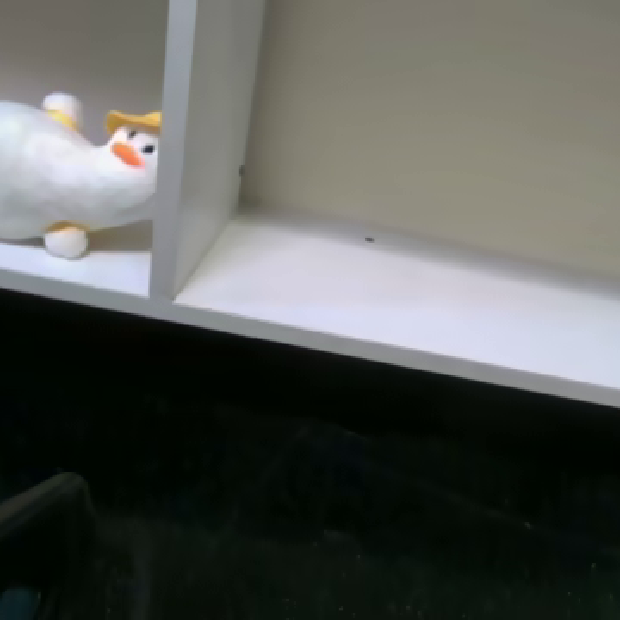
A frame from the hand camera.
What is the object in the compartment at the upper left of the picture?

It is a white plush bird, like a duck or goose, with an orange beak and a yellow hat.

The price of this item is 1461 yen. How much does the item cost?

1461 yen

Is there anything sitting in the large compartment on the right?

No, it looks empty

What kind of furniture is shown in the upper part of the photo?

A white shelf unit with compartments

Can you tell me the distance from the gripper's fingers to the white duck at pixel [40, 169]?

10.6 inches.

